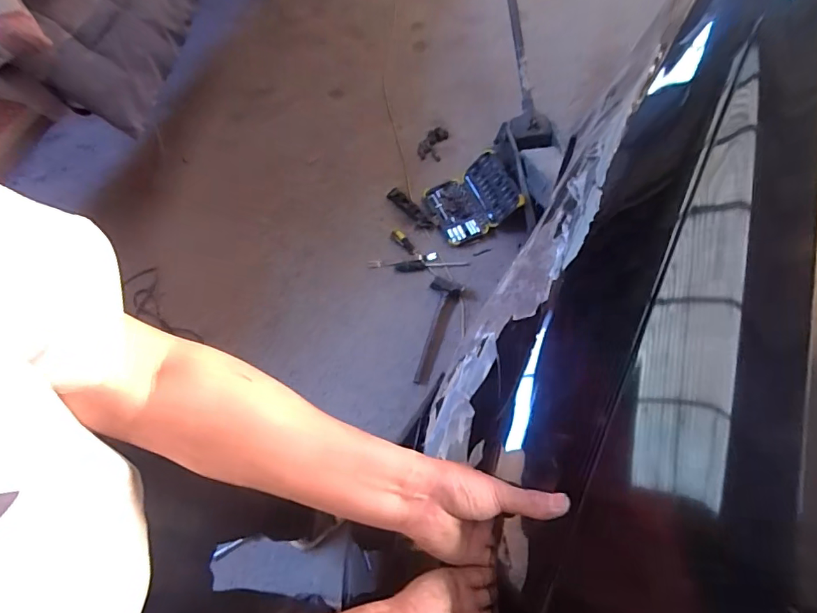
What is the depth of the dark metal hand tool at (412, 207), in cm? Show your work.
Edges: (390, 190), (431, 229)
Real size parallel to the image plane ≈ 20.9 cm
Size in pixels = √((431 − 390)² + (229 − 190)²) = 57 px
Focal length ≈ 460 px
Distance = focal length × real size / size in pixels = 460 × 20.9 / 57 = 168.7 cm
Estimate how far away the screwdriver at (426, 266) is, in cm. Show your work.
Edges: (394, 267), (469, 264)
Real size parallel to the image plane ≈ 26.4 cm
Size in pixels = √((469 − 394)² + (267 − 264)²) = 75 px
Distance = focal length × real size / size in pixels = 460 × 26.4 / 75 = 161.9 cm
